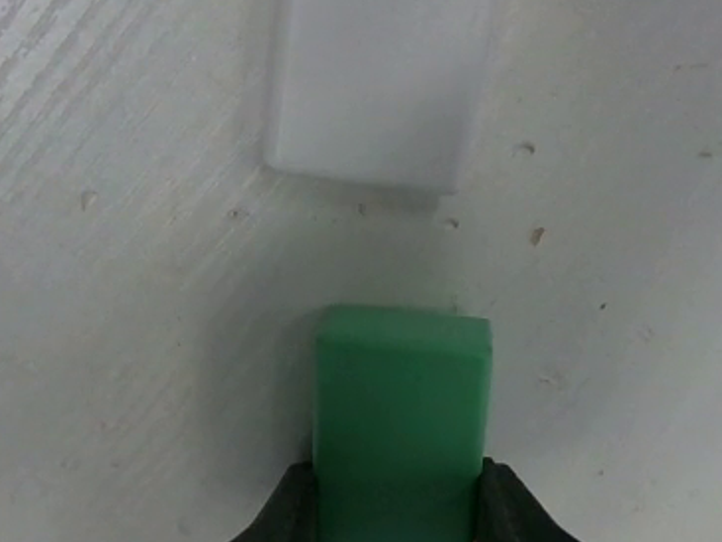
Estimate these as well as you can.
| fingertips → the green block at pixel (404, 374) | 2.6 centimetres. |
